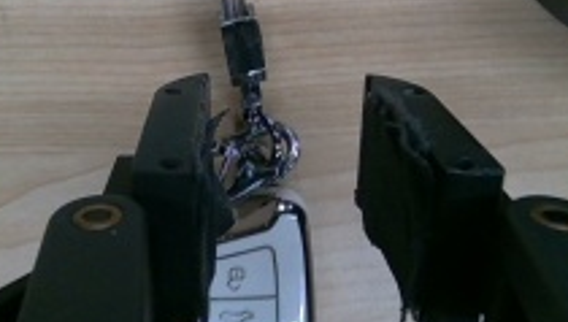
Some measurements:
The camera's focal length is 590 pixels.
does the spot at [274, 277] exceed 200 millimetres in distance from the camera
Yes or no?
No.
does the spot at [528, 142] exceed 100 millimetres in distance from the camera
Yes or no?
Yes.
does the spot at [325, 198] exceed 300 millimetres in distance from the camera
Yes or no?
No.
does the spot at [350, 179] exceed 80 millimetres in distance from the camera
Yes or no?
Yes.
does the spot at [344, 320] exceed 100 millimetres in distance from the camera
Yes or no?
Yes.
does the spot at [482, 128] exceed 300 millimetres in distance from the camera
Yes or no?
No.
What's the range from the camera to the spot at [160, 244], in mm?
81 millimetres.
